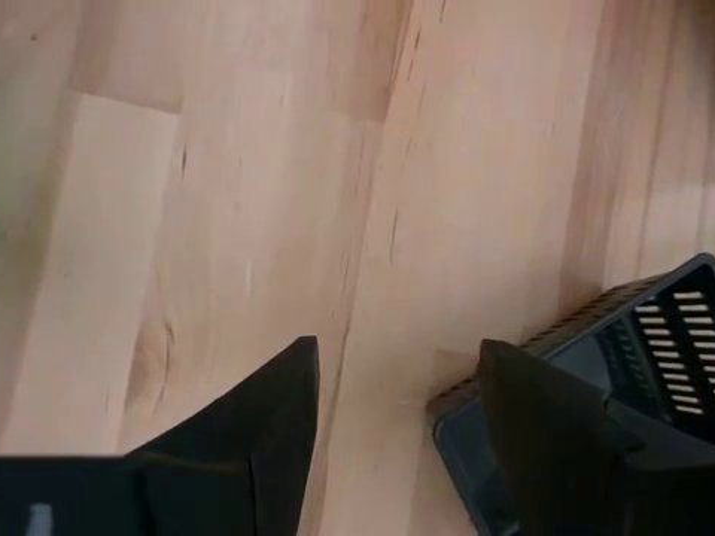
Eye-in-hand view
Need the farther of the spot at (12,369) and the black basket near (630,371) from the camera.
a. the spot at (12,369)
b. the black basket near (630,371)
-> b
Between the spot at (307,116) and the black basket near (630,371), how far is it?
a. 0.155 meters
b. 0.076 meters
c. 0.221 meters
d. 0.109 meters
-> c
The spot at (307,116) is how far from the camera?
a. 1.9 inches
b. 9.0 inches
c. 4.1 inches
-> b
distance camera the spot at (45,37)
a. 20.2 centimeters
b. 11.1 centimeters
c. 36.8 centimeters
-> a
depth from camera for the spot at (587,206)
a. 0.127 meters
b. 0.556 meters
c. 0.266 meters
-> c
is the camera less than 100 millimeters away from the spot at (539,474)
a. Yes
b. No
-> a
